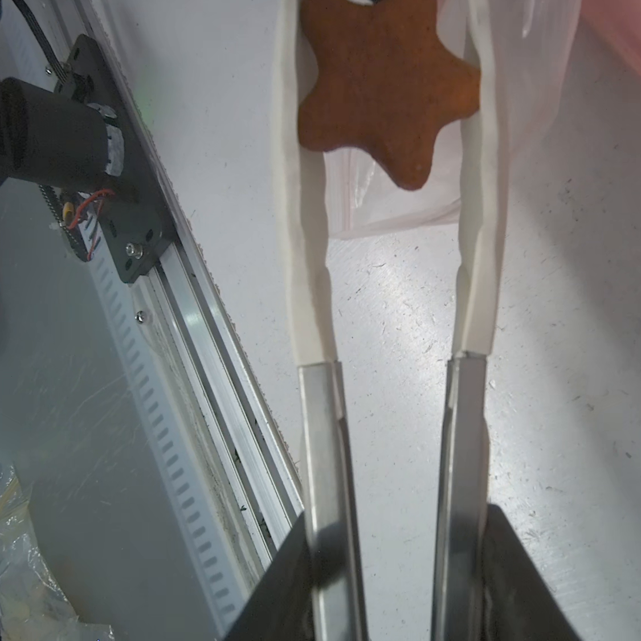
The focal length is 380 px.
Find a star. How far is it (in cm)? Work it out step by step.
Location: (392, 89)
Opposite edges: (317, 79), (479, 83)
Size in pixels = sqrt((479 - 317)^2 + (83 - 79)^2) = 162 px
Physical size: about 3.7 cm
Depth = focal length * physical size / size in pixels = 380 * 3.7 / 162 = 8.7 cm
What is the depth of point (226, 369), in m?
0.257
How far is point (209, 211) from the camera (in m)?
0.261
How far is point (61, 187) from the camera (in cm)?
27.1
